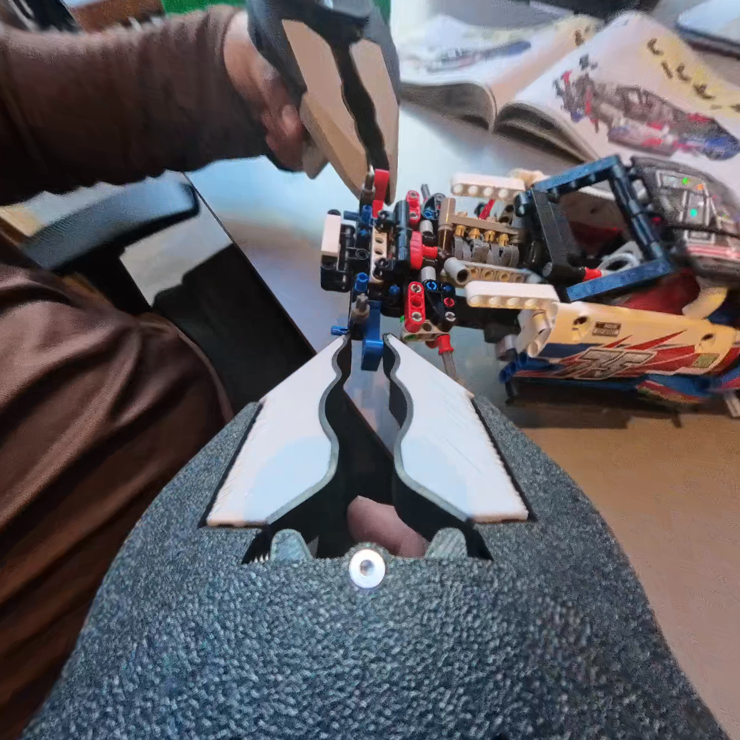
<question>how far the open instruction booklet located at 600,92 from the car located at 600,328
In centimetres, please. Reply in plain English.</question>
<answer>Straight-line distance, the open instruction booklet located at 600,92 to the car located at 600,328: 34.7 cm.</answer>
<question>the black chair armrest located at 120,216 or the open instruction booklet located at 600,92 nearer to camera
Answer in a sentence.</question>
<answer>Depth-wise, of the black chair armrest located at 120,216 and the open instruction booklet located at 600,92, the nearer is the open instruction booklet.</answer>
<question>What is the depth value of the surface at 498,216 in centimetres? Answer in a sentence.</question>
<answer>From the viewpoint of this photo, the surface at 498,216 is 16.1 cm away.</answer>
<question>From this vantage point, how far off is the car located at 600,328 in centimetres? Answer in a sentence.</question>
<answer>The picture puts the car located at 600,328 at a depth of 12.4 cm.</answer>
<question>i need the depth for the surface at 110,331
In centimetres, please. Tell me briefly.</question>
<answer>The depth of the surface at 110,331 is 25.3 cm.</answer>
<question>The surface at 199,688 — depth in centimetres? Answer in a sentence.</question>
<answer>The camera is separated from the surface at 199,688 by 4.0 cm.</answer>
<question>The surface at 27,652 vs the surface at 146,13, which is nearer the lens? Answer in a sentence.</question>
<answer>The surface at 27,652 and the surface at 146,13 differ in depth, and the closer of them is the surface at 27,652.</answer>
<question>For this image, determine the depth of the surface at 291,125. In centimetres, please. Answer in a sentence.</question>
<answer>Measured from the camera, the surface at 291,125 is 20.5 cm away.</answer>
